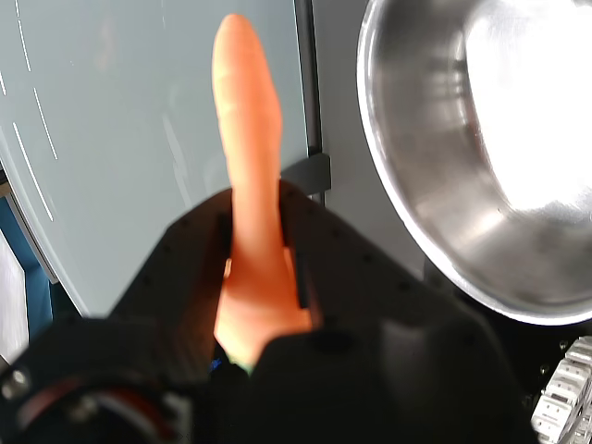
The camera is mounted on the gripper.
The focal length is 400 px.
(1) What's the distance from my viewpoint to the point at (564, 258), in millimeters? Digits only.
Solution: 213
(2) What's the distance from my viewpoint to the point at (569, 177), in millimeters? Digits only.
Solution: 219
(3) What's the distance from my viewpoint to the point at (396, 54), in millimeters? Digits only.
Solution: 237
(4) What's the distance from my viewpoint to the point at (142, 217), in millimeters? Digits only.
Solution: 455
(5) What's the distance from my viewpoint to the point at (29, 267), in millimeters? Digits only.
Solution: 4374
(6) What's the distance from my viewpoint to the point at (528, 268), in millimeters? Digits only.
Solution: 223
